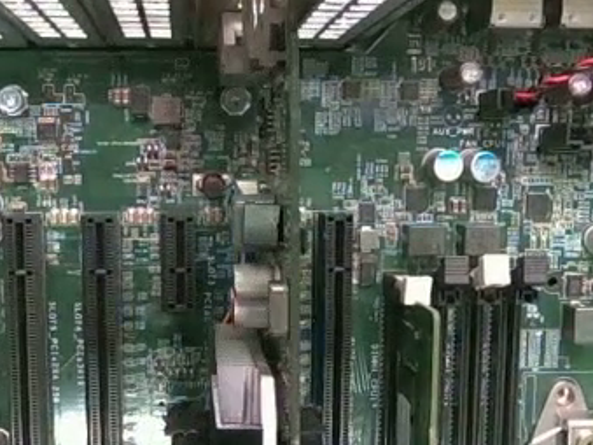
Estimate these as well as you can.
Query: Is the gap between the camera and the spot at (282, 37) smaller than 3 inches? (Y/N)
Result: N
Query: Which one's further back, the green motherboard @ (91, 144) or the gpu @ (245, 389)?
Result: the green motherboard
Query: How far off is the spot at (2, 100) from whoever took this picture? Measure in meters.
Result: 0.171 meters
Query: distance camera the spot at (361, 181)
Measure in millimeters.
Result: 189 millimeters
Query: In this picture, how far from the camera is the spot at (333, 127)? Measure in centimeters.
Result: 18.7 centimeters
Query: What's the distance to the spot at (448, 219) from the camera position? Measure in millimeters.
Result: 194 millimeters
